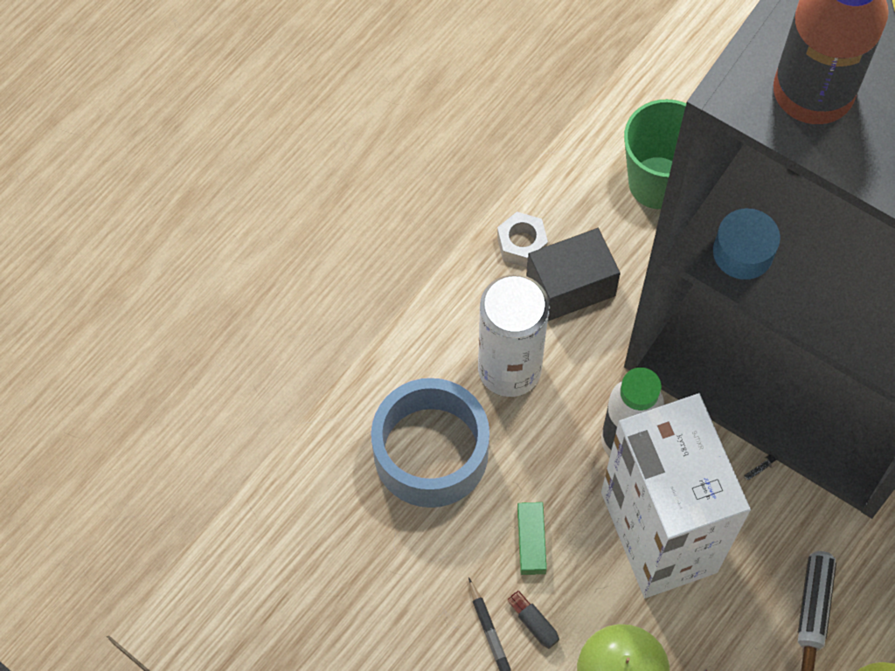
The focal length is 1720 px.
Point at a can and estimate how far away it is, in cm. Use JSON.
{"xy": [512, 335], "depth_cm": 130.0}
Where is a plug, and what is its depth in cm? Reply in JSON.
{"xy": [534, 620], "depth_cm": 133.3}
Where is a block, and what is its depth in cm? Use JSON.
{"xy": [574, 273], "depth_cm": 141.2}
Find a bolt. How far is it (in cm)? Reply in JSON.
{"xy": [761, 467], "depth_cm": 138.8}
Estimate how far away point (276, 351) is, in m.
2.32
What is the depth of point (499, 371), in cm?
137.0
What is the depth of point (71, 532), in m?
2.22
